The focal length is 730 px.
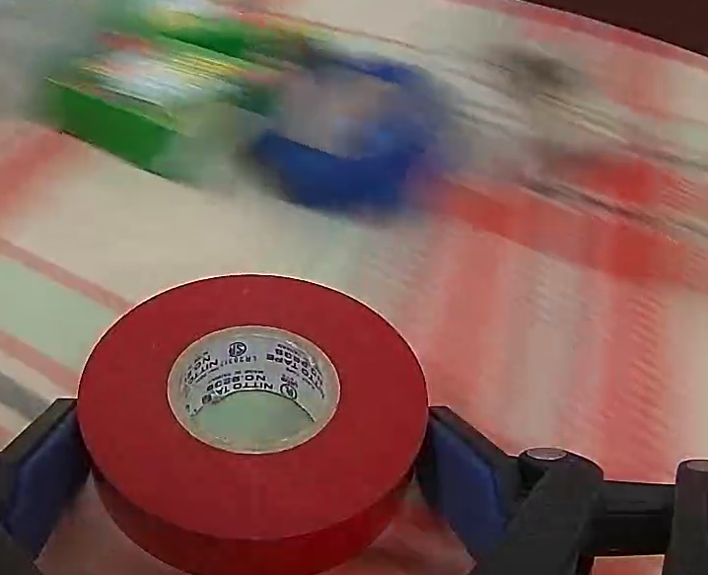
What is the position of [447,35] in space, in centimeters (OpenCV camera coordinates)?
(4.9, -12.7, 35.5)

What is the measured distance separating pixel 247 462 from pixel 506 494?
0.125 feet

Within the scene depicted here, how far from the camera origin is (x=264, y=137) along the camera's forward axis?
23.2 cm

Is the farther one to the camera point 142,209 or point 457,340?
point 142,209

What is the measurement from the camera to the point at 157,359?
0.118 meters

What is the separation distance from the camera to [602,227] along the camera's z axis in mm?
248

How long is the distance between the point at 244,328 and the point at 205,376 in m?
0.011

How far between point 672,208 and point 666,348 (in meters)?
0.082

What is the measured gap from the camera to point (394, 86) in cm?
22.9

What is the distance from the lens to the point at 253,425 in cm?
12.0

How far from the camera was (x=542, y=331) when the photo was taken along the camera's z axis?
0.203 m

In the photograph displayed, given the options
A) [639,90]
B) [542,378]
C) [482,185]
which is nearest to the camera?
[542,378]

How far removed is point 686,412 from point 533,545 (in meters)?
0.130

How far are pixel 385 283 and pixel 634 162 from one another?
141mm

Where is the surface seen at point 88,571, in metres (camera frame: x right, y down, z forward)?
(-0.050, 0.056, 0.128)

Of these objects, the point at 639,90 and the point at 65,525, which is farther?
the point at 639,90

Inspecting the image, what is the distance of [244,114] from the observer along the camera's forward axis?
241 millimetres

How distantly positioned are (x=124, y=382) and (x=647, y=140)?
0.261 metres

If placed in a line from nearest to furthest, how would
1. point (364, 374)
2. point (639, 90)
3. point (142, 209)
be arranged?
point (364, 374) < point (142, 209) < point (639, 90)

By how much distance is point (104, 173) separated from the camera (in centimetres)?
23.1

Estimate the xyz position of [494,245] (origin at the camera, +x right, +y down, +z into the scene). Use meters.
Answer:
(0.045, -0.013, 0.231)

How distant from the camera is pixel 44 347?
6.73 inches

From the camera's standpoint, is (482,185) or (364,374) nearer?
(364,374)
